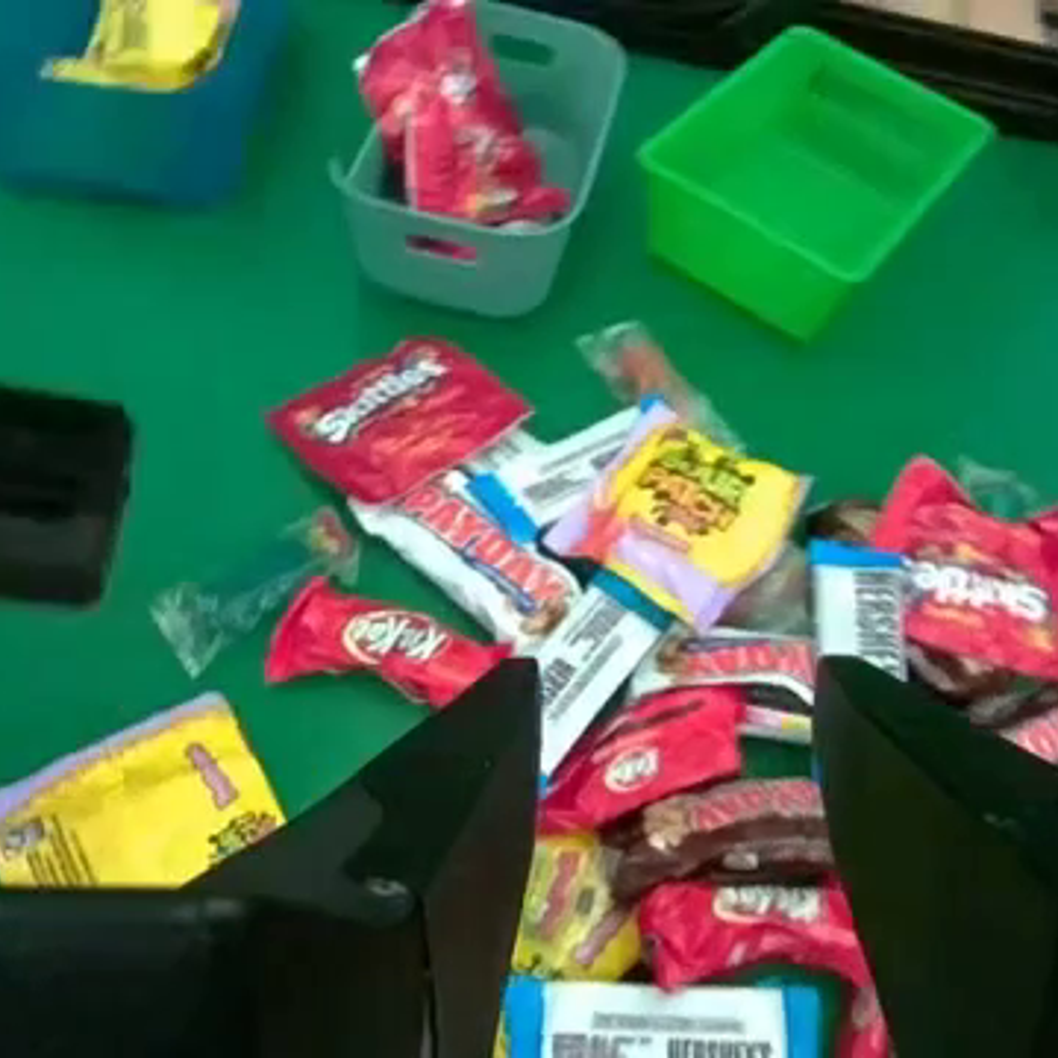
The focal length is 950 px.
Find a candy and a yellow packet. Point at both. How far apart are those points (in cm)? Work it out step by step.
Candy: pixel (412, 409), depth ≈ 38.0 cm
Yellow packet: pixel (151, 803), depth ≈ 29.4 cm
Offset across the image ≈ 15.0 cm
Depth offset = 38.0 - 29.4 = 8.6 cm
Distance = √(offset across the image² + depth offset²) = √(15.0² + 8.6²) = 17.3 cm
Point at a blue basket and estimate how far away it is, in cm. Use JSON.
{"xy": [66, 136], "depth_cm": 40.2}
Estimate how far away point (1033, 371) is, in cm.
44.8
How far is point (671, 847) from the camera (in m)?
0.287
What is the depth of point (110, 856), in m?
0.283
